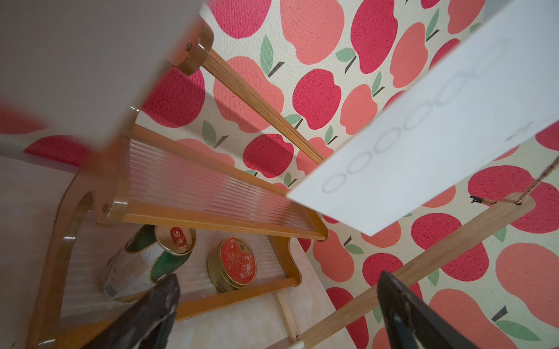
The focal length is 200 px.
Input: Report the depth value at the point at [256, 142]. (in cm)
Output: 52.7 cm
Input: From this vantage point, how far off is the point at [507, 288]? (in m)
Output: 0.496 m
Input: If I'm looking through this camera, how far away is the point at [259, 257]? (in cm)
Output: 52.5 cm
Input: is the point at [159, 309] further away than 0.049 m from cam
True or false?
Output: true
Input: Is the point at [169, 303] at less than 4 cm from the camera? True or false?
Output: false
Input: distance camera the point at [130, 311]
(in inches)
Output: 2.8 in
